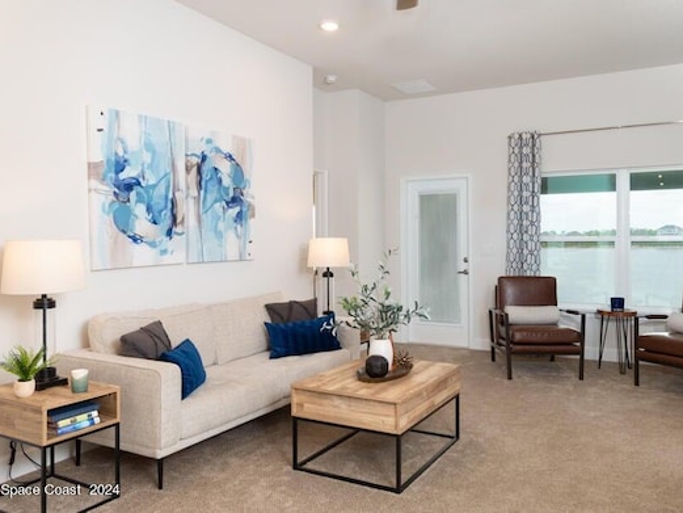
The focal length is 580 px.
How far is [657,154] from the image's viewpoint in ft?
18.6

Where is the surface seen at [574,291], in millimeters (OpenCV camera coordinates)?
(2515, 381, 6166)

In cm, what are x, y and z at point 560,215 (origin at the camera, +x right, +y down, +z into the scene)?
(239, -44, 625)

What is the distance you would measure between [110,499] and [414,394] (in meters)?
1.63

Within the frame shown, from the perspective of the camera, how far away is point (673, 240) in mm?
5650

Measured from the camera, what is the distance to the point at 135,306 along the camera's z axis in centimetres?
396

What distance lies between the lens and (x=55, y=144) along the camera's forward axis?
346 centimetres

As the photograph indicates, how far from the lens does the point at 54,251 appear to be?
2.97 metres

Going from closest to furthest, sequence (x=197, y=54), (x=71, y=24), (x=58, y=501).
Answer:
(x=58, y=501), (x=71, y=24), (x=197, y=54)

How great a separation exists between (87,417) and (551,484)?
238cm

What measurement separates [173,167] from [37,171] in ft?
3.21

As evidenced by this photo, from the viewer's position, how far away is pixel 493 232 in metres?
6.55

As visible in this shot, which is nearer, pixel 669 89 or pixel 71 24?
pixel 71 24

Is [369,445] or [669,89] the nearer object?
[369,445]

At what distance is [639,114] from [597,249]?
142cm

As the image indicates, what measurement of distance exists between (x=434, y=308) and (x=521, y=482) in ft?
13.2

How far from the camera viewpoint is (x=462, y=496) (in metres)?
2.89

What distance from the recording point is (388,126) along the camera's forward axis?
7.19m

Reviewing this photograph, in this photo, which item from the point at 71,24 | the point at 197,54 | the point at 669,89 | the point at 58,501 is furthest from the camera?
the point at 669,89

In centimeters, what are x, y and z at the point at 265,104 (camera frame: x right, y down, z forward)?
(-66, -133, 512)

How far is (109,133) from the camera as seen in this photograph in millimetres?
3730

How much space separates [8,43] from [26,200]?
0.84 m

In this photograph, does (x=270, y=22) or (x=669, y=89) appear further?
(x=669, y=89)
